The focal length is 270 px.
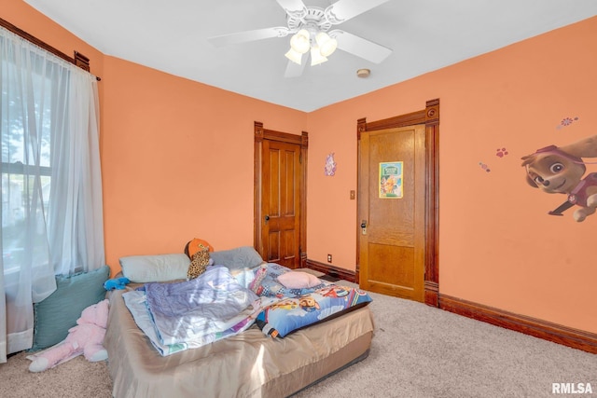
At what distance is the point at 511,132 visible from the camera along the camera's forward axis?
268 cm

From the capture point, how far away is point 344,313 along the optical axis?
204 centimetres

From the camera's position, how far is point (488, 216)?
2.83 meters

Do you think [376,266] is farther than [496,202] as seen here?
Yes

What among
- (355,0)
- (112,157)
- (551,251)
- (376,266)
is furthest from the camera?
(376,266)

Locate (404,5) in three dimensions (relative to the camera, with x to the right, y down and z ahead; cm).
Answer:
(81, -148, 208)

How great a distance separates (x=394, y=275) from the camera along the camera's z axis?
3564 mm

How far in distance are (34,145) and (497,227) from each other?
417cm

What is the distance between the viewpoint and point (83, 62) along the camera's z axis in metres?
2.61

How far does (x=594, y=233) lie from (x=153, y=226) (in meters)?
4.24

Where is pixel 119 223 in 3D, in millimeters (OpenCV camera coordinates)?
(-1930, 262, 2947)

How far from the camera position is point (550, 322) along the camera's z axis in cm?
243

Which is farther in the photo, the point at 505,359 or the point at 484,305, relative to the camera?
the point at 484,305

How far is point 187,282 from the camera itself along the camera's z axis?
2.46m

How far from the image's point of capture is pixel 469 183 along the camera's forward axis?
296 cm

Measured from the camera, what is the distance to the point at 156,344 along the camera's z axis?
154cm

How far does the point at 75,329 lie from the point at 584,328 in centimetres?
424

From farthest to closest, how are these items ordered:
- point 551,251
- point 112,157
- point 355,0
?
1. point 112,157
2. point 551,251
3. point 355,0

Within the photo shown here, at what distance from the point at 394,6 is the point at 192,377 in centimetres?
277

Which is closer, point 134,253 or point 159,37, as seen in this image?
point 159,37

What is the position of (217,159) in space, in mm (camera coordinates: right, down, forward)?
(-1101, -535, 3723)

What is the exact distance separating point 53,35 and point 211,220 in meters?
2.33

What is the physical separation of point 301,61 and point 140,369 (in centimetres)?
226
